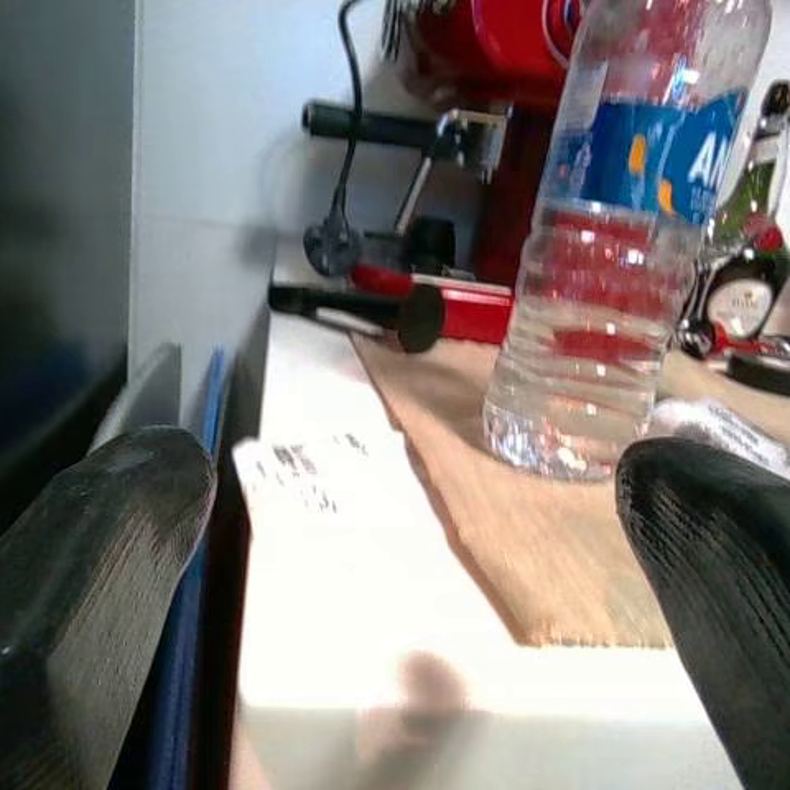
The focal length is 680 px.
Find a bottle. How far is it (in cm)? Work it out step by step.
Position in the image: (622, 246)
Endpoints: (535, 207), (701, 249)
Apparent size = sqrt((701 - 535)^2 + (249 - 207)^2) = 171 px
True size ≈ 5.9 cm
Distance from the camera = focal length * true size / apparent size = 680 * 5.9 / 171 = 23.5 cm
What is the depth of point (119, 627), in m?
0.070
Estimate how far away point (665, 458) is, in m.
0.090
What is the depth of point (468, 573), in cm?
19.3
